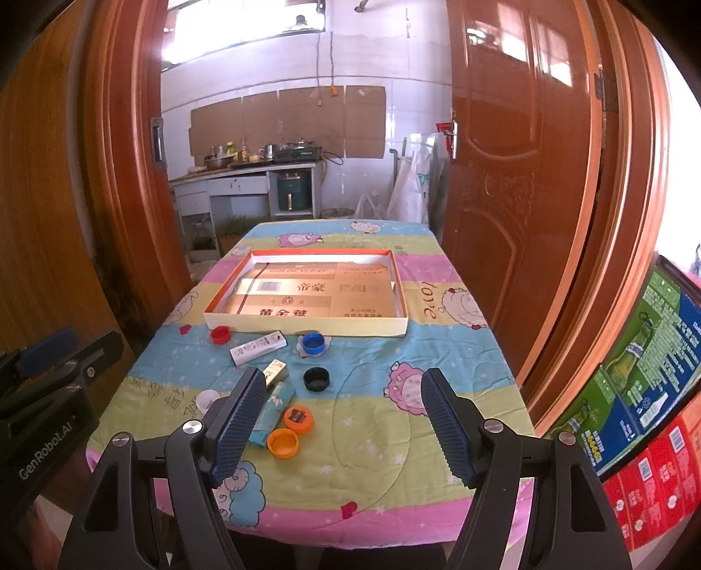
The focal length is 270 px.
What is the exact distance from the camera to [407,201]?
152.7cm

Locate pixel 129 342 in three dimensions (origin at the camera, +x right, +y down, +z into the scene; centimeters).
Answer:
(-34.1, 6.7, 32.4)

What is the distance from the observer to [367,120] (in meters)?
1.867

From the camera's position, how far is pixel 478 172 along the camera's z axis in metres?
0.823

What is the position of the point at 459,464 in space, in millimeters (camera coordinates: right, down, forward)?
(36, 52, 68)

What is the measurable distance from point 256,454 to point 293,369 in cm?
11.9

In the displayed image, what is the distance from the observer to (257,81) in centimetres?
166.0

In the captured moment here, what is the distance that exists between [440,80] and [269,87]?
1441 mm

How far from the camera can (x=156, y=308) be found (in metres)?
0.388

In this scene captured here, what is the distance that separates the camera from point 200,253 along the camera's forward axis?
207.0 cm

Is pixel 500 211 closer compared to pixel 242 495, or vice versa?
pixel 242 495

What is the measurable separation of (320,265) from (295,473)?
15.93 inches

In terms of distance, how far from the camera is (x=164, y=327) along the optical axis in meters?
0.379

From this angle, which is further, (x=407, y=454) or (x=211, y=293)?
(x=211, y=293)

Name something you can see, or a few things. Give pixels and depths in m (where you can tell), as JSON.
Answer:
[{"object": "table", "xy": [394, 439], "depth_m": 0.241}, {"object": "red cap", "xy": [220, 334], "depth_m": 0.369}, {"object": "gold lighter", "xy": [276, 371], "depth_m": 0.299}, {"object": "white cap", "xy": [207, 400]}, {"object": "shallow white cardboard tray", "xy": [307, 323], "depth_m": 0.362}, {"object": "kitchen counter", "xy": [246, 176], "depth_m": 1.673}]

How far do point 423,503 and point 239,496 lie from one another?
165 mm

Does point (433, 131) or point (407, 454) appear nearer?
point (407, 454)

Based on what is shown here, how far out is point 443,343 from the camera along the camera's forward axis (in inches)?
13.93
